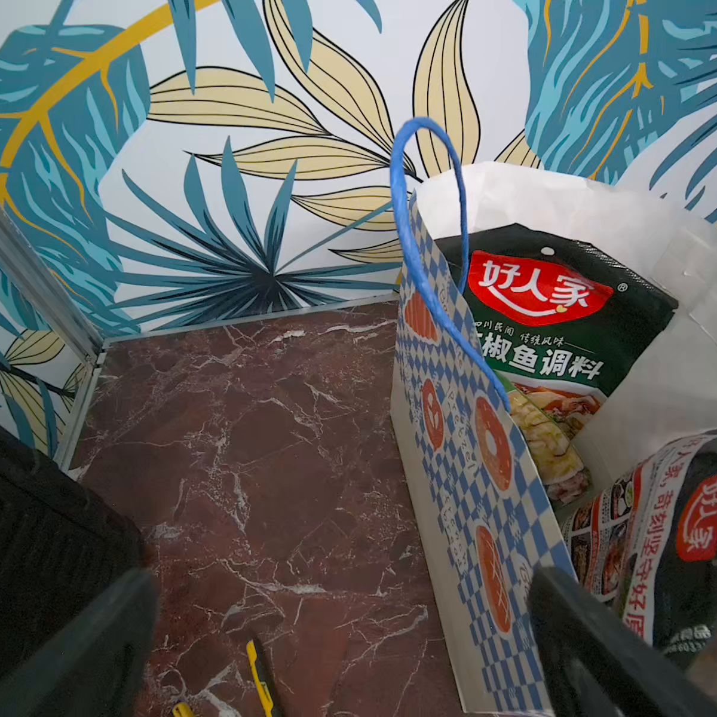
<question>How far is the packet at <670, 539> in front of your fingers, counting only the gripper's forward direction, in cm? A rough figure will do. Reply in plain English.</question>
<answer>The approach depth from the fingertips to the packet at <670, 539> is about 8cm.</answer>
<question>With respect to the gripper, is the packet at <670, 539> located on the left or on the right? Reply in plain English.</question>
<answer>Relative to the end effector, the packet at <670, 539> falls on the right.</answer>
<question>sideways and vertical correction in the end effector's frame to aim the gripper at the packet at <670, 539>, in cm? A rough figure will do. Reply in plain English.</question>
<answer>In the gripper frame, pointing the fingers straight at the packet at <670, 539> calls for a shift of 17cm to the right and 8cm down.</answer>
